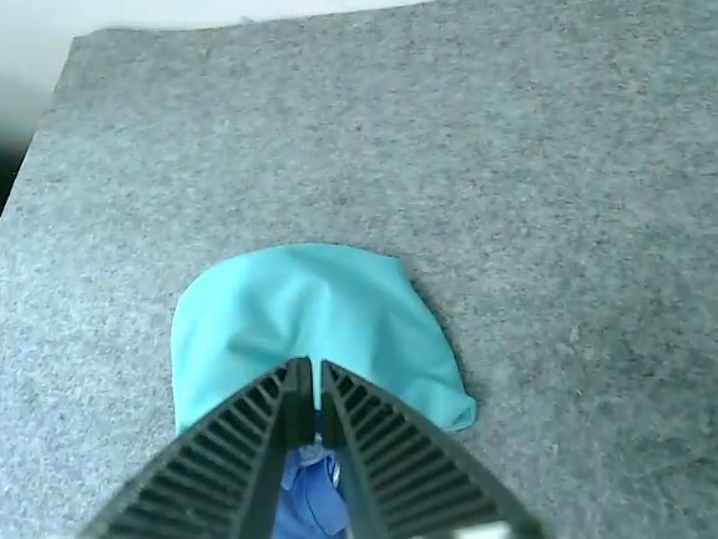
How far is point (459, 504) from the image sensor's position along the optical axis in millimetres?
86

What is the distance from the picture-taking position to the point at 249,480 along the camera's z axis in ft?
0.304

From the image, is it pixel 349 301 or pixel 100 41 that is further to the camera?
pixel 100 41

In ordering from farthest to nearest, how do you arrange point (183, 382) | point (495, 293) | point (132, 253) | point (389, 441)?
point (132, 253) > point (495, 293) > point (183, 382) > point (389, 441)

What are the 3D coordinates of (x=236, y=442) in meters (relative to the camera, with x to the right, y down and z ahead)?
(-0.023, 0.032, 0.102)

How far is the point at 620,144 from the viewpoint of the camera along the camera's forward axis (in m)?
0.386

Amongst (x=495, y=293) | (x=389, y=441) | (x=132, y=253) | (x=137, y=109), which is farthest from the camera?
(x=137, y=109)

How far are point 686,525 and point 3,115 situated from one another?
2.722 ft

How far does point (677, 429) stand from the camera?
1.014 ft

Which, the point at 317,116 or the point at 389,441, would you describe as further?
the point at 317,116

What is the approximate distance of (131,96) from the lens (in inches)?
20.15

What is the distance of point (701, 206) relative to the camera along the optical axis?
0.356 m

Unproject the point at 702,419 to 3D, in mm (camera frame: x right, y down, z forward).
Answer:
(186, 81, 309)

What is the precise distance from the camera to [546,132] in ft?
1.319

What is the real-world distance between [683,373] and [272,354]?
230 millimetres

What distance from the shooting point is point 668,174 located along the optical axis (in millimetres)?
370

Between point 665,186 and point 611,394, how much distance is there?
0.464 feet

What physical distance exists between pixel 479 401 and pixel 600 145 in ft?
0.635

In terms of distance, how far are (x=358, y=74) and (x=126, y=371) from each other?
292mm

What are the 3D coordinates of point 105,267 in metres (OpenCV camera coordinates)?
(-0.201, -0.001, 0.442)

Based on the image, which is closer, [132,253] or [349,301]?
[349,301]

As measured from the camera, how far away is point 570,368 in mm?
334

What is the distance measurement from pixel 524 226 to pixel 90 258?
0.334 metres
